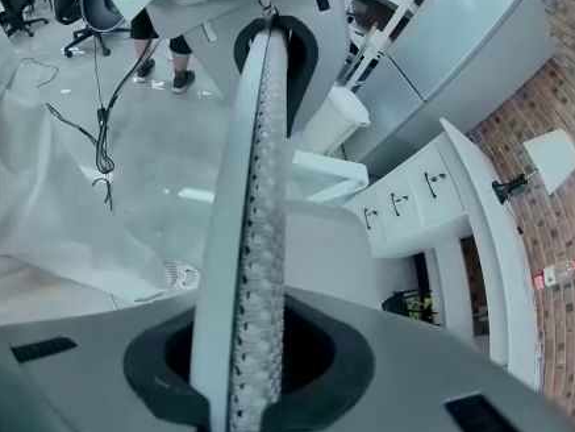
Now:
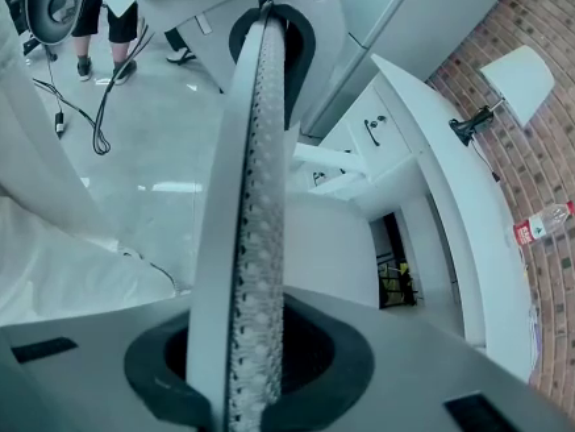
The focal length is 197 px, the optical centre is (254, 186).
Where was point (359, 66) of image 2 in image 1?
[416, 116]
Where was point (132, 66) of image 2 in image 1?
[191, 77]
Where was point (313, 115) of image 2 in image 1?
[362, 150]
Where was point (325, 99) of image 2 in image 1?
[379, 140]
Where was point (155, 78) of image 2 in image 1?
[214, 93]
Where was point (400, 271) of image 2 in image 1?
[424, 305]
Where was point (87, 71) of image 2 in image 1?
[145, 74]
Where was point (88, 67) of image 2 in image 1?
[146, 70]
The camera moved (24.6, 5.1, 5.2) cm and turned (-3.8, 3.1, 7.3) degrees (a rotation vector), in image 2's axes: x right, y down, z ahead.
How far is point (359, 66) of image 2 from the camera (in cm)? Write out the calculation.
Match in image 1: (416, 116)
Lens distortion: too large to triangulate
Depth: about 80.9 cm
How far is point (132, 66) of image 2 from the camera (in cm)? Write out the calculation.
Match in image 1: (191, 77)
Lens distortion: too large to triangulate
Depth: about 113.5 cm
